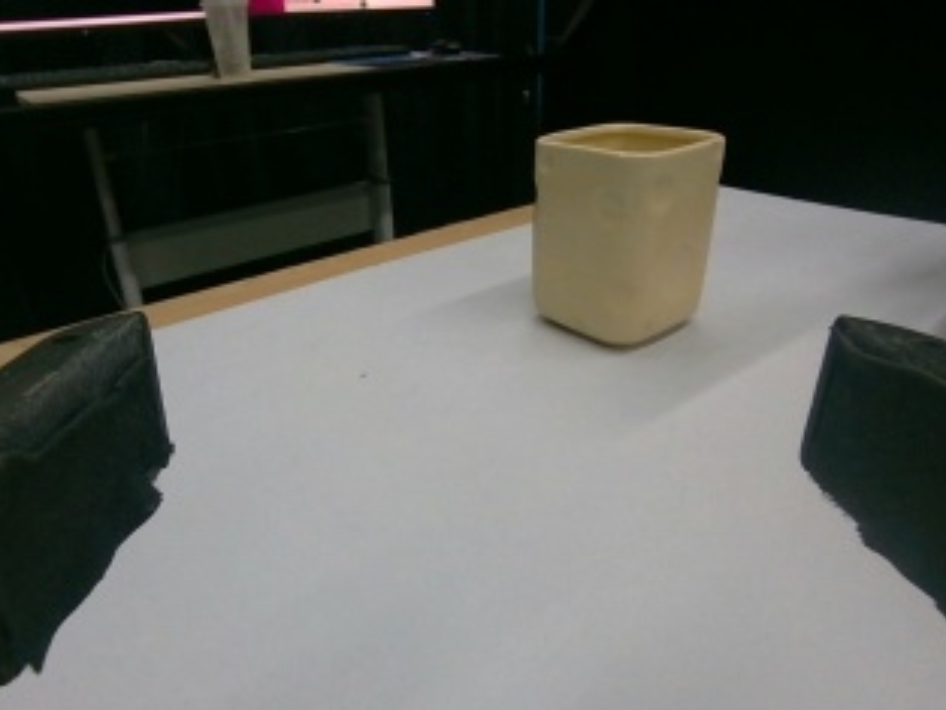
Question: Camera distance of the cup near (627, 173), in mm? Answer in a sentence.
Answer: The cup near (627, 173) appears at a camera distance of 326mm.

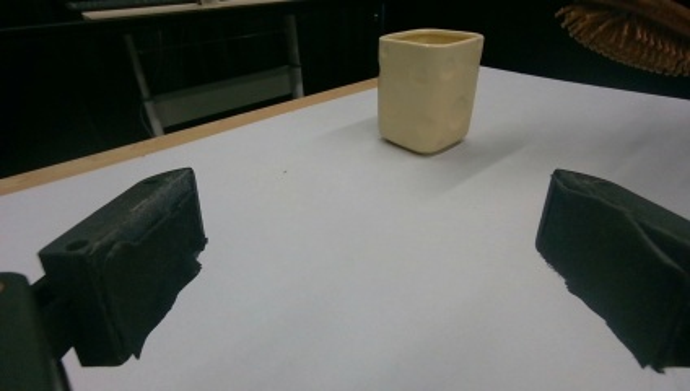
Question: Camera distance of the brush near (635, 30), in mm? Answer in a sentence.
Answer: The brush near (635, 30) appears at a camera distance of 268mm.

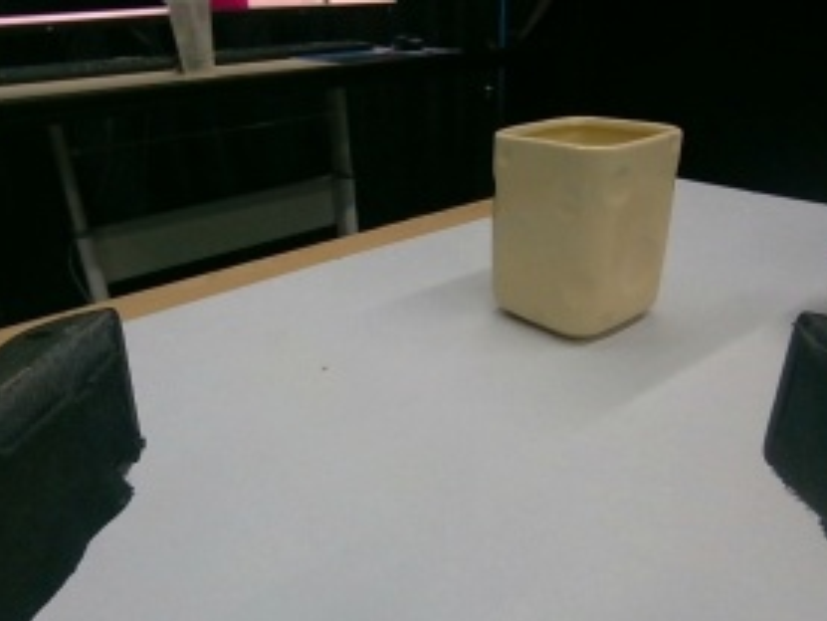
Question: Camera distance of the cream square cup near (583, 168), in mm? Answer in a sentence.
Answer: The cream square cup near (583, 168) appears at a camera distance of 325mm.

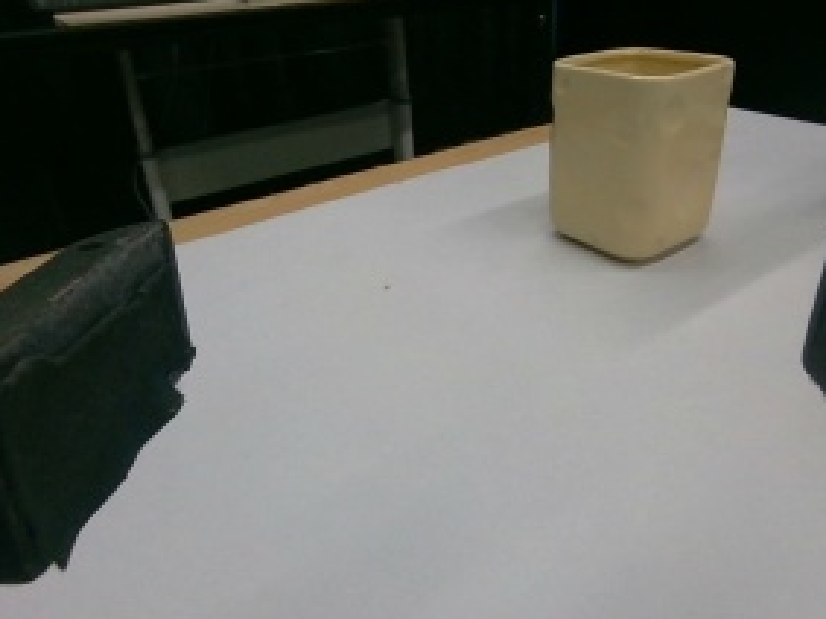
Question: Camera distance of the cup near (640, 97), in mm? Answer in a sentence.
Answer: The cup near (640, 97) appears at a camera distance of 330mm.

